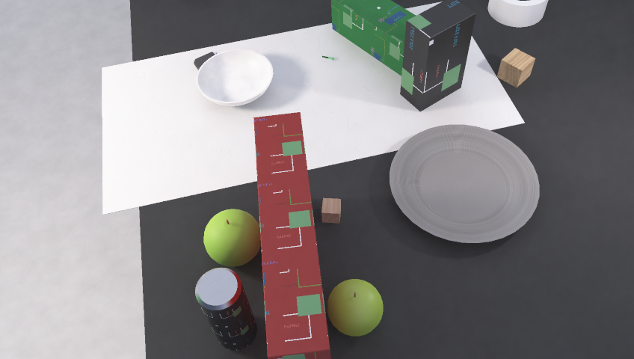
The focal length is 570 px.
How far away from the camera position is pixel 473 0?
113.5 cm

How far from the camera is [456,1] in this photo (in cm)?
88.6

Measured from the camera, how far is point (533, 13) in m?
1.06

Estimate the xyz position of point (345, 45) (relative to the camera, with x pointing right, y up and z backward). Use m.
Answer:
(0.054, 0.252, -1.076)

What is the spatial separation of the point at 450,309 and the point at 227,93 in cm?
53.0

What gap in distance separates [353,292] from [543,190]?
0.35 m

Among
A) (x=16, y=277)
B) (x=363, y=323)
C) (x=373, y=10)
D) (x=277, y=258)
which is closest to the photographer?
(x=277, y=258)

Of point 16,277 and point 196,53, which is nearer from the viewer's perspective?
point 196,53

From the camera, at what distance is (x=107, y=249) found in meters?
1.59

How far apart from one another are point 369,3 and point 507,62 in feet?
0.87

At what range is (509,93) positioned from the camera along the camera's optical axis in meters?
0.98

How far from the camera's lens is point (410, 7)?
1.13 metres

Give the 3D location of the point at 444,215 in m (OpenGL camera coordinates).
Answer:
(0.186, -0.053, -0.836)

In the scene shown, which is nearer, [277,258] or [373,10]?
[277,258]

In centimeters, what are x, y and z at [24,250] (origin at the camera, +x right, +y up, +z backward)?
(-82.1, -19.8, -160.5)

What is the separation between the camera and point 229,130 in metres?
0.96

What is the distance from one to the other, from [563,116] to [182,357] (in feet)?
2.30

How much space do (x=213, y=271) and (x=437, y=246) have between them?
32.9 cm

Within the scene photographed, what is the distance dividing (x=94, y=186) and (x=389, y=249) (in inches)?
47.15

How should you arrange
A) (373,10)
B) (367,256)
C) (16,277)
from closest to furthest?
1. (367,256)
2. (373,10)
3. (16,277)

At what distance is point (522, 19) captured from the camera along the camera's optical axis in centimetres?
106.4

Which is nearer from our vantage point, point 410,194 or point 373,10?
point 410,194

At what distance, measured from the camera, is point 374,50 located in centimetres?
103.7
